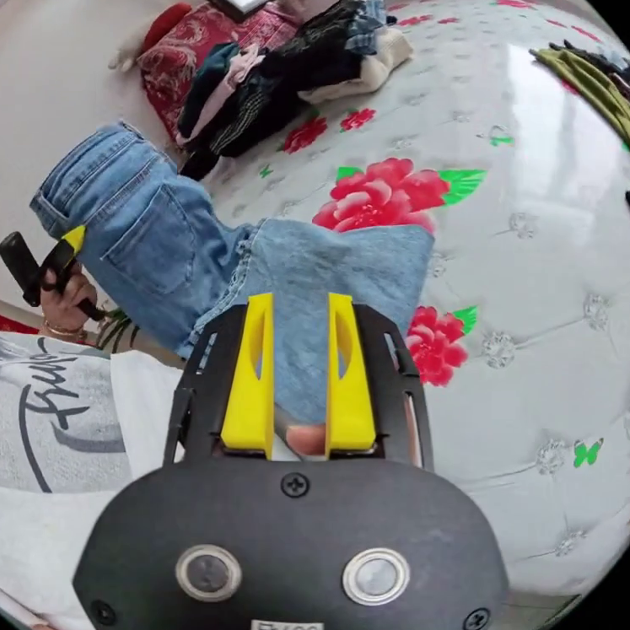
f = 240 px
**Question:** Tell me the distance between the camera and the spot at pixel column 380, row 385. Use a full sentence.
**Answer:** The range from the camera to the spot at pixel column 380, row 385 is 7.6 cm.

**Question:** How far is the spot at pixel column 252, row 473 from where the picture was taken? Use a full sentence.
**Answer:** Seen from the camera, the spot at pixel column 252, row 473 lies at a depth of 4.7 cm.

**Question:** how much behind the spot at pixel column 444, row 411 is the spot at pixel column 211, row 171
Use a full sentence.
**Answer:** The camera's distance to the spot at pixel column 211, row 171 is greater than its distance to the spot at pixel column 444, row 411 by 59.1 cm.

**Question:** Of the spot at pixel column 441, row 454 and the spot at pixel column 163, row 125, which is a longer way from the camera? Use a full sentence.
**Answer:** Comparing the spot at pixel column 441, row 454 with the spot at pixel column 163, row 125, the object at greater depth is the spot at pixel column 163, row 125.

**Question:** What's the 3D distance the spot at pixel column 163, row 125 to the spot at pixel column 211, row 171? Use a full sentence.
**Answer:** The actual distance between the spot at pixel column 163, row 125 and the spot at pixel column 211, row 171 is close to 77.9 cm.

